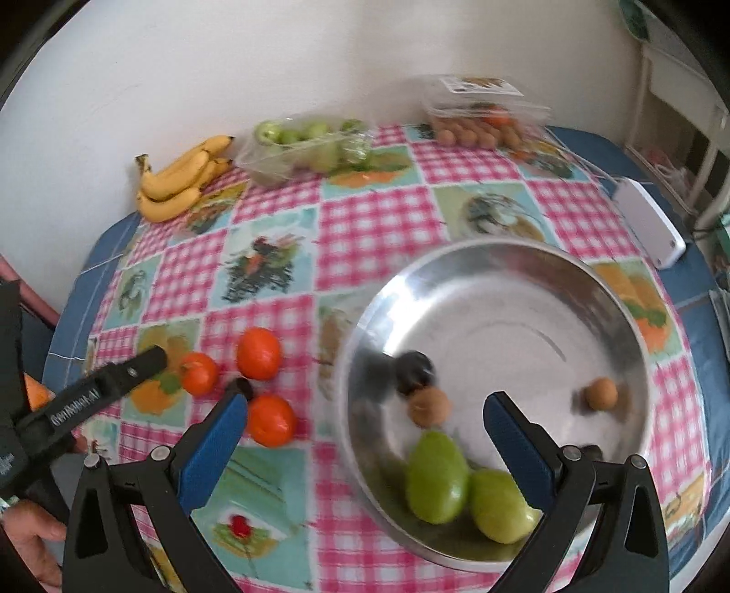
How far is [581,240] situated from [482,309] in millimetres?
151

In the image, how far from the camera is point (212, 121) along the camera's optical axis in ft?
1.13

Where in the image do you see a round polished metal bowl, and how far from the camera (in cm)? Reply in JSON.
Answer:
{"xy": [525, 273], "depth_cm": 19.9}

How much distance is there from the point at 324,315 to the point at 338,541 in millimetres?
175

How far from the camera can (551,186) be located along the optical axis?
25.7 cm

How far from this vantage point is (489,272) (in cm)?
20.6

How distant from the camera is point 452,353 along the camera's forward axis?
19.3 cm

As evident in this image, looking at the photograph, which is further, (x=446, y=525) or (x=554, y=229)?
(x=554, y=229)

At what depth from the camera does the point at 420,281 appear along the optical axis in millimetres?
202

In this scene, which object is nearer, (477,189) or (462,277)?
(462,277)

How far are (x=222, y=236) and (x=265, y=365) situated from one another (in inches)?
8.29

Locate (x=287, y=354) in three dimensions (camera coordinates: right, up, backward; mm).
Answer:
(-61, -33, -217)

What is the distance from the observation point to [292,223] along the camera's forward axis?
293mm

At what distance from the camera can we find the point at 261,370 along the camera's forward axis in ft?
0.62

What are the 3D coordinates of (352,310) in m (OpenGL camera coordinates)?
(-0.009, 0.002, -0.225)

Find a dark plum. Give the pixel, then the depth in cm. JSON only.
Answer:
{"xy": [414, 370], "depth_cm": 17.0}

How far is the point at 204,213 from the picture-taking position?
35.7cm

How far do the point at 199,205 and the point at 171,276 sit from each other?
6.14 inches
